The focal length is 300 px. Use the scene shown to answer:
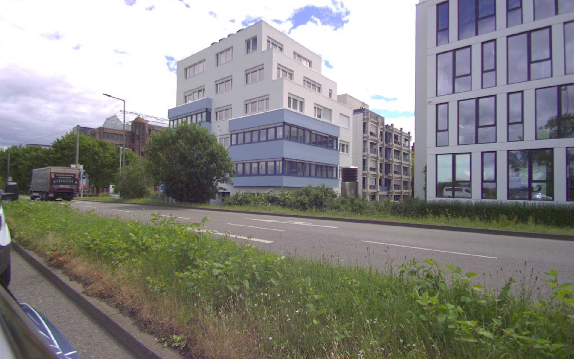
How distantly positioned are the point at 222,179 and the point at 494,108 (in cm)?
1886

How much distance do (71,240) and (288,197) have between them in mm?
18113

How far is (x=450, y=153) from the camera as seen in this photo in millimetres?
20441

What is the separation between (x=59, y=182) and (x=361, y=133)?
48.1 meters

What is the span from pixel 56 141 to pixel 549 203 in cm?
8782

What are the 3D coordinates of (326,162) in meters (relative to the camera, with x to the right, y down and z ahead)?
(5.51, -1.94, 37.29)

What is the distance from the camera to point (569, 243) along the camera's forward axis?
290 inches

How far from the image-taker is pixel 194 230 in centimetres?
1011

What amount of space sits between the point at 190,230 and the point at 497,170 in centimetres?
1889

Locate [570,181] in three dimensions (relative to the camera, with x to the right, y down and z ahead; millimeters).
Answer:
(16016, 136, 16597)

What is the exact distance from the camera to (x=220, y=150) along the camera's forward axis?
2185 centimetres

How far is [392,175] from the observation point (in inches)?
2690

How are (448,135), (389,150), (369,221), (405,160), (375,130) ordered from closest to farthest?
1. (369,221)
2. (448,135)
3. (375,130)
4. (389,150)
5. (405,160)

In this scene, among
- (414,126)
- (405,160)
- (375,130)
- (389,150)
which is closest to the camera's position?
(414,126)

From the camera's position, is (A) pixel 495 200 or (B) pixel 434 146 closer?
(A) pixel 495 200

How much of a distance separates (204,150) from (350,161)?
27.9 meters

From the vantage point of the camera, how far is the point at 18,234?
7.39 m

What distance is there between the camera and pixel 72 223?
8442 mm

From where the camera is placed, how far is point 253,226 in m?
11.2

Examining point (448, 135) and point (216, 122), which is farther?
point (216, 122)

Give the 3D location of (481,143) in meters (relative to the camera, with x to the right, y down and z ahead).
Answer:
(12.87, -2.19, 19.34)

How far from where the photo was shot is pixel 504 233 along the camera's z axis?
8.73m

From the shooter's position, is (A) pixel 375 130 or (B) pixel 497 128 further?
(A) pixel 375 130
